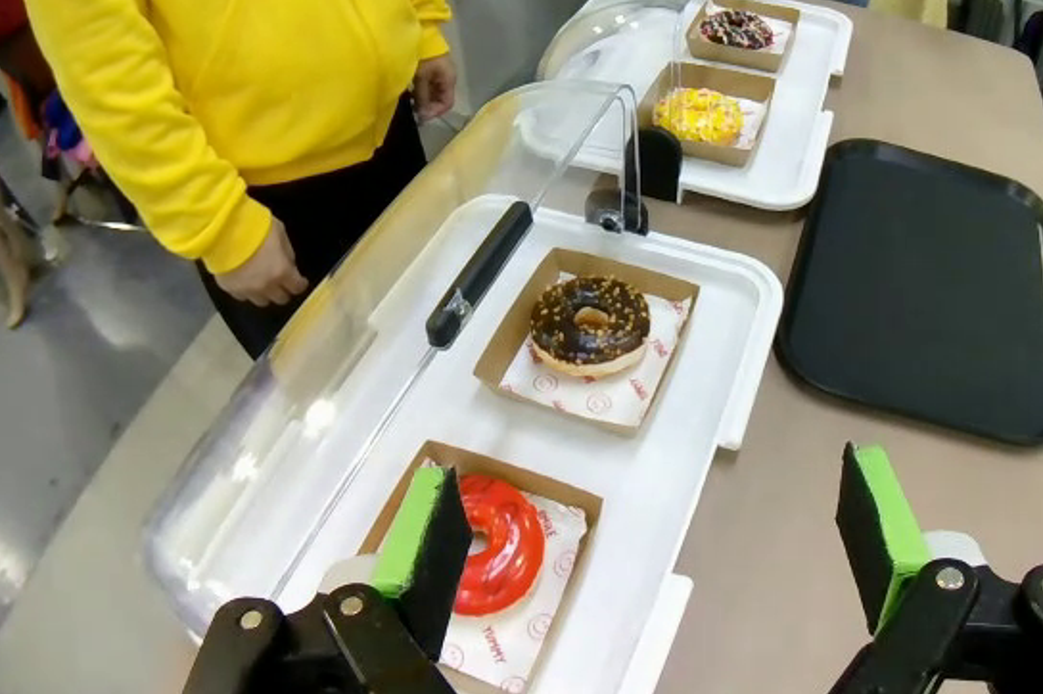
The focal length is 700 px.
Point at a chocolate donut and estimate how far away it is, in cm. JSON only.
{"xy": [587, 321], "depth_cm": 52.9}
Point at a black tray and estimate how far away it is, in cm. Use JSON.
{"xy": [925, 315], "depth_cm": 55.9}
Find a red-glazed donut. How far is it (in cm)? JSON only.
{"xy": [497, 578], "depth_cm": 38.3}
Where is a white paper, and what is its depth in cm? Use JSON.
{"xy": [618, 401], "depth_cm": 50.4}
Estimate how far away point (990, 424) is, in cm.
47.7
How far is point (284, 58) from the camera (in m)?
0.60
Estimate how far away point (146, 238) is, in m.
1.98
